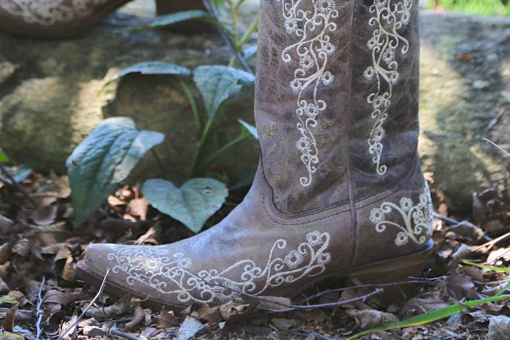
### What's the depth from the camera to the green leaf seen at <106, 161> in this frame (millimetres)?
1029 mm

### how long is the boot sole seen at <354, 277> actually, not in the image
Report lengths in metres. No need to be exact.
0.29 m

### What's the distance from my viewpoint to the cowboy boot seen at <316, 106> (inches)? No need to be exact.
37 in

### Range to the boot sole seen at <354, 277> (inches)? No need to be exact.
38 in

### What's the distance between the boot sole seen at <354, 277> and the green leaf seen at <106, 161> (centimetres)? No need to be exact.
24 cm

